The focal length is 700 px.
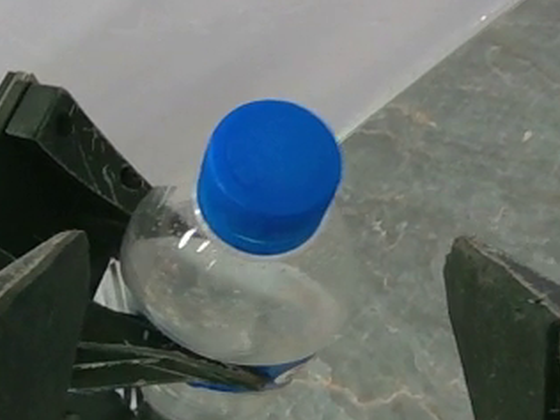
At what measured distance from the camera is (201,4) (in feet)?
2.171

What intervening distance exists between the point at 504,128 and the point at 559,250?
0.139 metres

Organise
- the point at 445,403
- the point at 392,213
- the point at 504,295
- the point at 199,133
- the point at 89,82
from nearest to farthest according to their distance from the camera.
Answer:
1. the point at 504,295
2. the point at 445,403
3. the point at 392,213
4. the point at 89,82
5. the point at 199,133

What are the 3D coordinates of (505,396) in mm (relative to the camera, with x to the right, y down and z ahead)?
(38, 31, 117)

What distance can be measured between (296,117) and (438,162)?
49.2 centimetres

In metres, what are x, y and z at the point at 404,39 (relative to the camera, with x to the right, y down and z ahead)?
(0.139, -0.189, 0.760)

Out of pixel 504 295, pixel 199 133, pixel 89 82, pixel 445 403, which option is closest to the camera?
pixel 504 295

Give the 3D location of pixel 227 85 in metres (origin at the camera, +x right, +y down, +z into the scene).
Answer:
(-0.055, -0.131, 0.722)

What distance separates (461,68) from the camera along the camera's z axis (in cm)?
68.2

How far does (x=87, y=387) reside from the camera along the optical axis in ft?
0.810

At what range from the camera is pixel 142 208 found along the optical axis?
0.224m

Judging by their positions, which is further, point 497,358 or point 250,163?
point 250,163

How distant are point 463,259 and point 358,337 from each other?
43.5 centimetres

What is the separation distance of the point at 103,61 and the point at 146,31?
51 millimetres

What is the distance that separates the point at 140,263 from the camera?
0.690ft

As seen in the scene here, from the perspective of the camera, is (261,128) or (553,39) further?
(553,39)

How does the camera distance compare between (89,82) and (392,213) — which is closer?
(392,213)

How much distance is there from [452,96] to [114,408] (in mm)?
413

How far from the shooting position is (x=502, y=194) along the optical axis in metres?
0.568

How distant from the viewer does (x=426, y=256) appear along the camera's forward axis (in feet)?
1.882

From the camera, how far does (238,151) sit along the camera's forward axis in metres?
0.149

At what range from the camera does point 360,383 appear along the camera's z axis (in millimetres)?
539

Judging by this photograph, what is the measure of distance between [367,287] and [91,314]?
1.267 ft
